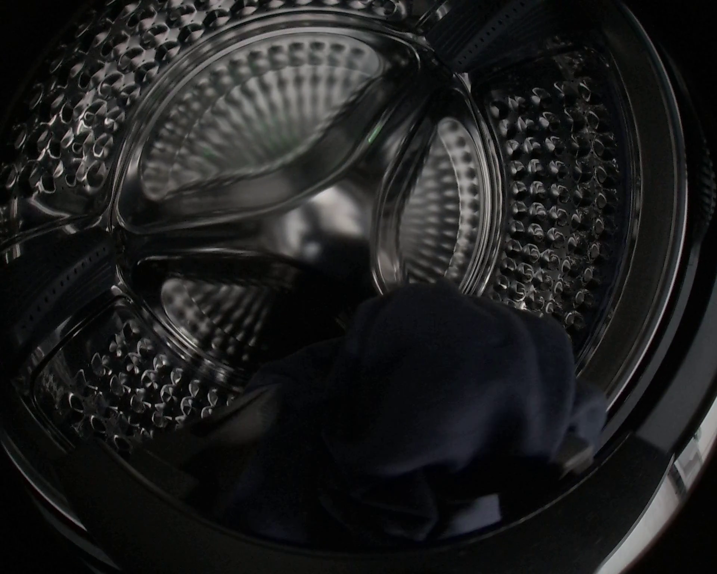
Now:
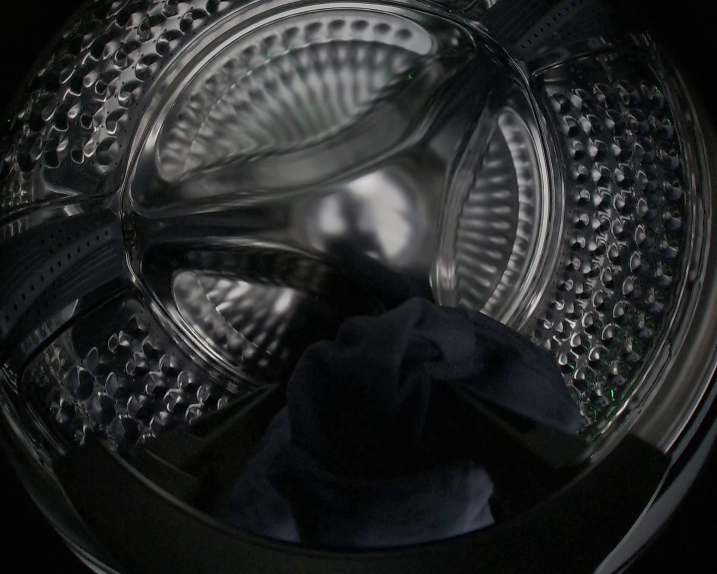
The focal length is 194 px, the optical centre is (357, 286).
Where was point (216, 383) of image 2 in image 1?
[205, 377]
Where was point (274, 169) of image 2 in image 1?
[246, 190]
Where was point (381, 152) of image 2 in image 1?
[335, 168]
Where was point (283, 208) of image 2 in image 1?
[255, 222]
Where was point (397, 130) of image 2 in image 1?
[344, 152]
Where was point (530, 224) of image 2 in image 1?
[477, 217]
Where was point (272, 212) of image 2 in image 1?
[245, 224]
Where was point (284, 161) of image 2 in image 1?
[253, 182]
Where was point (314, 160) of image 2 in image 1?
[278, 181]
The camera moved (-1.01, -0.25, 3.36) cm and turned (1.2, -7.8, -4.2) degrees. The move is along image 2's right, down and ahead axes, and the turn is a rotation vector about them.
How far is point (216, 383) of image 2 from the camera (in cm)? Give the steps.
In image 1: (205, 377)
Lens distortion: too large to triangulate
Depth by eye ≈ 18.6 cm
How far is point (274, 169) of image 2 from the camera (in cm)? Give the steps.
In image 1: (246, 190)
Lens distortion: too large to triangulate
Depth by eye ≈ 11.2 cm
